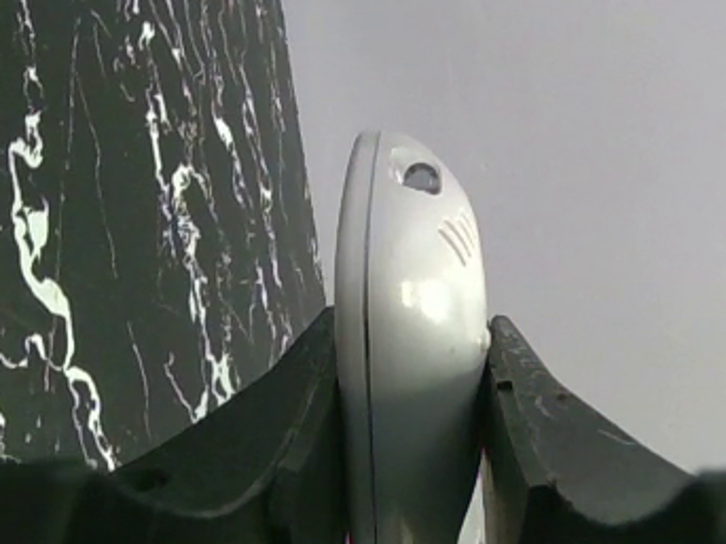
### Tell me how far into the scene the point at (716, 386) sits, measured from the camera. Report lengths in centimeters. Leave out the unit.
73.8

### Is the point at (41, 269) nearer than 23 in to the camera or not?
Yes.

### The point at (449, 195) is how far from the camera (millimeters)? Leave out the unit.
118

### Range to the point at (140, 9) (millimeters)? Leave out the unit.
424

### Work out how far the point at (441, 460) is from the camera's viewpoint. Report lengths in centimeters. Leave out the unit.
11.5

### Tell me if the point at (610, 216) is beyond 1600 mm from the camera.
No.

